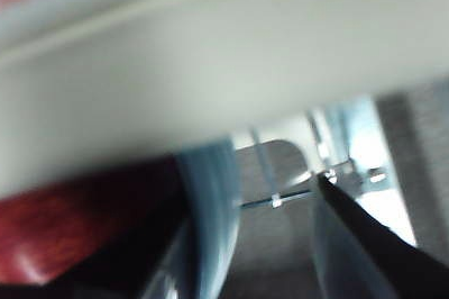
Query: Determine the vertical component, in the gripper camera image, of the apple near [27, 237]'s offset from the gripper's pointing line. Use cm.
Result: 0.6 cm down
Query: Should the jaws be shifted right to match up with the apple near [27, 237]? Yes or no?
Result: No
